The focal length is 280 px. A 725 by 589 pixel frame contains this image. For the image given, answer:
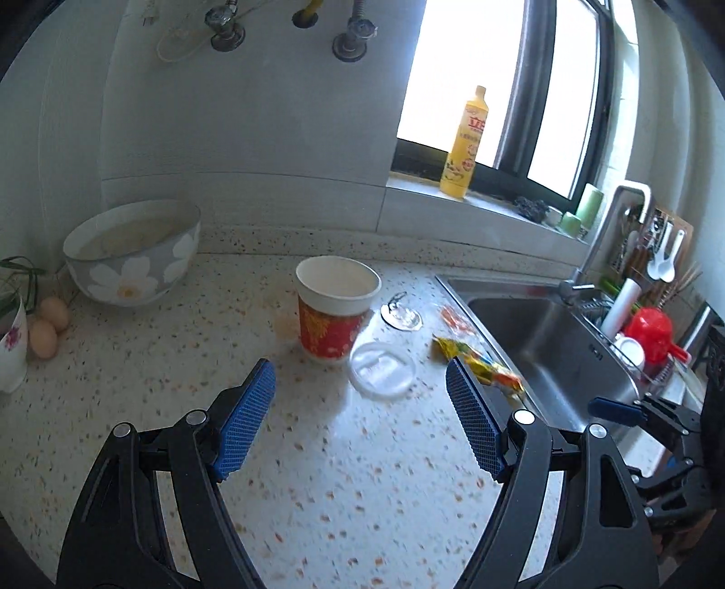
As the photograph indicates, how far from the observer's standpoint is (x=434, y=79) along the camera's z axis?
435 millimetres

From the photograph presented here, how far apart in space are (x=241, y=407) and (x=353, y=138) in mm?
397

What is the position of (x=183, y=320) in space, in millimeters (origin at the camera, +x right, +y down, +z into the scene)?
(-194, 29, 270)

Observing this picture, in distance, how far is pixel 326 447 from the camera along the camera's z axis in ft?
0.627

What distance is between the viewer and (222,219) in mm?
386

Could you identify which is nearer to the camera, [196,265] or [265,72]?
[265,72]

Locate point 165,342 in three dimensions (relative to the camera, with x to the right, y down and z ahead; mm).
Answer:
(-198, 49, 236)

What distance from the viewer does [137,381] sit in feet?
0.619

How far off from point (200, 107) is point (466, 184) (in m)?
0.486

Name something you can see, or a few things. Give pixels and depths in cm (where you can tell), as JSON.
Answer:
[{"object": "table", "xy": [317, 476], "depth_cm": 16.9}, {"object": "cup", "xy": [334, 313], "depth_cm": 22.2}, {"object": "window", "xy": [458, 77]}]

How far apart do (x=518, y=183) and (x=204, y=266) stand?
72.6 cm

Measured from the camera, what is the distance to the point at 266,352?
0.262 m

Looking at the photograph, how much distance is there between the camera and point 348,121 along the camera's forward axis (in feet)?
1.159

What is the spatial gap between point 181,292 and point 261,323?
0.123 metres

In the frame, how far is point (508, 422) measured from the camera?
0.070m

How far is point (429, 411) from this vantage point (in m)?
0.237

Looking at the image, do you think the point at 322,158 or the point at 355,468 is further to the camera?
the point at 322,158

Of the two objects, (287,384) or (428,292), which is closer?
(287,384)
